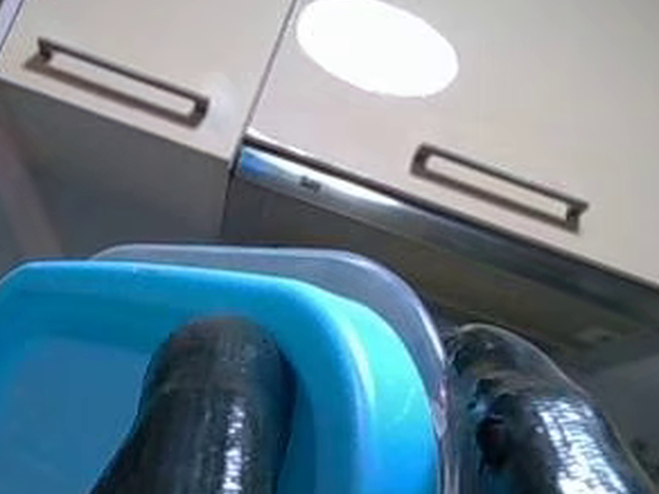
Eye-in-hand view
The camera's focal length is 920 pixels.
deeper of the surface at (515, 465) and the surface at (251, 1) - The surface at (251, 1).
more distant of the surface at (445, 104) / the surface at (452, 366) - The surface at (445, 104).
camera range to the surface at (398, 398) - 0.092 metres.
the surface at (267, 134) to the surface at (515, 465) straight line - 0.853 metres.
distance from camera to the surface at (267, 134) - 0.913 metres.
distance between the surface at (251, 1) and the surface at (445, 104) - 0.227 metres.
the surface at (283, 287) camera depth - 0.108 metres.
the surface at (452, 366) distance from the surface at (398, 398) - 0.007 metres.
